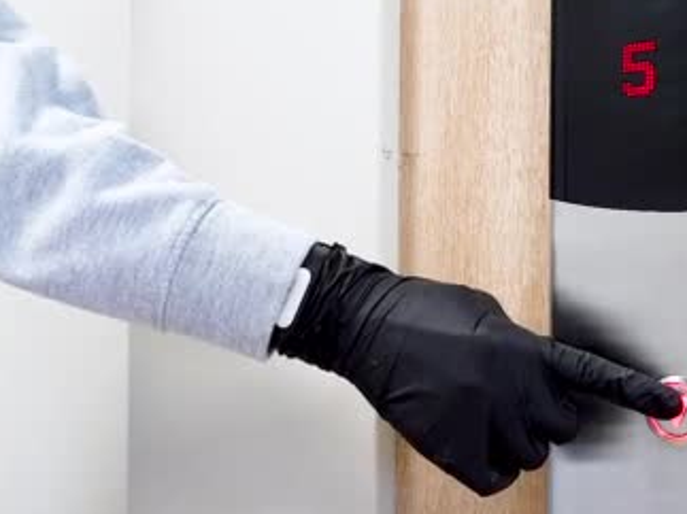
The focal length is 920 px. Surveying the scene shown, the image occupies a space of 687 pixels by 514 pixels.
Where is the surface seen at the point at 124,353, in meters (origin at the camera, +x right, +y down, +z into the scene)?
(-0.25, 0.11, 1.03)

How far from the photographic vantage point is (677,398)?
0.50 meters

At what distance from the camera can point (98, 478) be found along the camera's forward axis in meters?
1.04

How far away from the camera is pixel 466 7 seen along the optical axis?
63cm

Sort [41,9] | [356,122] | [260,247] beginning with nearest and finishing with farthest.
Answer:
[260,247] < [356,122] < [41,9]

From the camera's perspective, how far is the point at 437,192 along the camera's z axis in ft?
2.14

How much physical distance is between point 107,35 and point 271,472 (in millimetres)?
563

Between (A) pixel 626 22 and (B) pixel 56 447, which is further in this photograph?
(B) pixel 56 447

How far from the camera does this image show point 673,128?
1.67ft

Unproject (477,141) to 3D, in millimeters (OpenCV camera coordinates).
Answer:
(91, -79, 630)

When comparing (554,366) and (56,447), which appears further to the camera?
(56,447)

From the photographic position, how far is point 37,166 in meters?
0.47

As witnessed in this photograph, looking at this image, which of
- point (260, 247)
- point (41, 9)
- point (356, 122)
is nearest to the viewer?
point (260, 247)

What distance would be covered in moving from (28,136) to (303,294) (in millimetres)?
167

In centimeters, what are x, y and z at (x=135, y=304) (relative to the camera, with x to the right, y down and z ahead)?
(-11, 3, 49)

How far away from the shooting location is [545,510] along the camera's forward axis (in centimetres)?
60

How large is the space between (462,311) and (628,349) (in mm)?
97

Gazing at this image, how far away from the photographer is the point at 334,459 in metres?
0.66

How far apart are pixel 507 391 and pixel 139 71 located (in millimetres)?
434

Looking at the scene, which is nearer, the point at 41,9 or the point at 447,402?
the point at 447,402

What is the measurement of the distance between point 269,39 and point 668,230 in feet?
1.08

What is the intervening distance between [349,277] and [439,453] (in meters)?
0.11

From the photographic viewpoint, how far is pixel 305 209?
2.20 feet
